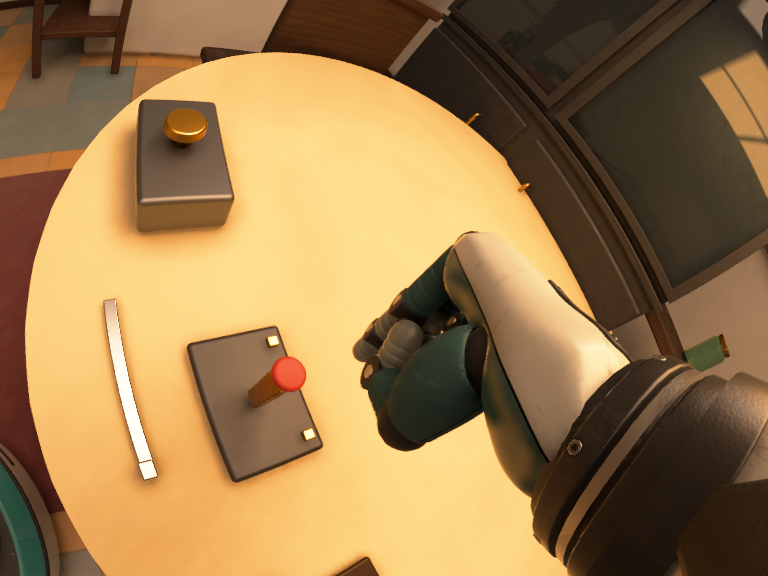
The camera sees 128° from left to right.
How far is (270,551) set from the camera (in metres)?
0.261

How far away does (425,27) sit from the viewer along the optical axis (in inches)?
97.24

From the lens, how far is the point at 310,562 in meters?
0.275

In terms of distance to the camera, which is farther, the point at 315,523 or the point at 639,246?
the point at 639,246

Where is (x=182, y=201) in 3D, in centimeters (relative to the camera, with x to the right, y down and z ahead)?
(-22.3, -9.6, 32.7)

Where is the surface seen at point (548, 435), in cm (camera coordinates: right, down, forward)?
(3.6, 3.2, 6.4)

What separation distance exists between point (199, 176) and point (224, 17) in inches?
75.74

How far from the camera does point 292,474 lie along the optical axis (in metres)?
0.318

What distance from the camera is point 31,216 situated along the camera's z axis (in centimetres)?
73.7

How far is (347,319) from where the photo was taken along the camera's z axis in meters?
0.457

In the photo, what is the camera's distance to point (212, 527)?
0.244 m

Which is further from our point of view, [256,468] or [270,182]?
[270,182]

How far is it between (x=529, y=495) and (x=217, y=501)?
0.317 metres

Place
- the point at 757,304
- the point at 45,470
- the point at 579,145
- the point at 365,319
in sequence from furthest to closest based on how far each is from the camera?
1. the point at 757,304
2. the point at 579,145
3. the point at 45,470
4. the point at 365,319

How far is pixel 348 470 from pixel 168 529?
21.1cm

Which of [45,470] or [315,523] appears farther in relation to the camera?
[45,470]

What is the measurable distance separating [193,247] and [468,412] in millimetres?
385

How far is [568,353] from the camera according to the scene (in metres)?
0.071

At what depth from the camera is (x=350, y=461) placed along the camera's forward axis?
0.363m

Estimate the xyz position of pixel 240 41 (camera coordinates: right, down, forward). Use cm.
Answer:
(-89.1, -153.0, 161.5)

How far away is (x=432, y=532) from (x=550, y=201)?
1.115 metres

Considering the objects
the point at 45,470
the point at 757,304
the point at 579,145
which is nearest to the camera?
the point at 45,470

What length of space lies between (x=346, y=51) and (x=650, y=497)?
3.681 ft
